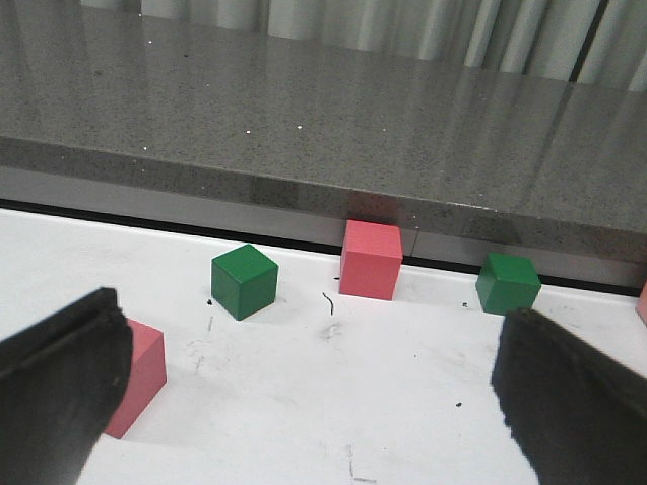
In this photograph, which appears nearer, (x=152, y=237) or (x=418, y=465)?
(x=418, y=465)

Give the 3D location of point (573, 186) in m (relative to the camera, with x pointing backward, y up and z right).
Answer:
(-0.632, 0.072, 0.316)

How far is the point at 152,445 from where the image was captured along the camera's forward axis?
380 millimetres

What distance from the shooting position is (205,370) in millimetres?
440

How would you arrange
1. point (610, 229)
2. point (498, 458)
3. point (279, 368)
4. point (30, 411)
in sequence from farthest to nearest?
1. point (610, 229)
2. point (279, 368)
3. point (498, 458)
4. point (30, 411)

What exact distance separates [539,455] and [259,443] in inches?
13.25

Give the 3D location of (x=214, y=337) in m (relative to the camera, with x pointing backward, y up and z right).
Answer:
(-0.472, -0.089, -0.102)

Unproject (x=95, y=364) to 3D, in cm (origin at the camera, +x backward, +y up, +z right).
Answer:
(-8.5, -2.0, -3.8)

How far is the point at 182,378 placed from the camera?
430 millimetres

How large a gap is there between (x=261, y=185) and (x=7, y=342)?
0.489 m

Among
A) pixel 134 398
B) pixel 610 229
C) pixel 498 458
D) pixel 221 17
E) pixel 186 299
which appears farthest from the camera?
pixel 221 17

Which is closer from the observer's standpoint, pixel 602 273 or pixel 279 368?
pixel 279 368

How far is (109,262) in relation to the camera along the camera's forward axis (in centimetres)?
53.8

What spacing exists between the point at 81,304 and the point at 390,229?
0.483m

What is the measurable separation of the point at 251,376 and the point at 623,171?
0.582 m

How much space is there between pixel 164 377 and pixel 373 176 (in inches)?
12.32

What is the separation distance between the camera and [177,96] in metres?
0.695

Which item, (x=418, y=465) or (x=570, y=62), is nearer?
(x=418, y=465)

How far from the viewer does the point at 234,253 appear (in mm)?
500

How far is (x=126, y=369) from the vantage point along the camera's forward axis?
0.315 feet

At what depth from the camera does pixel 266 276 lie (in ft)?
1.604

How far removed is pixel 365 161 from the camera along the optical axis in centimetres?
60.8

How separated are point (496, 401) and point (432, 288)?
0.151m
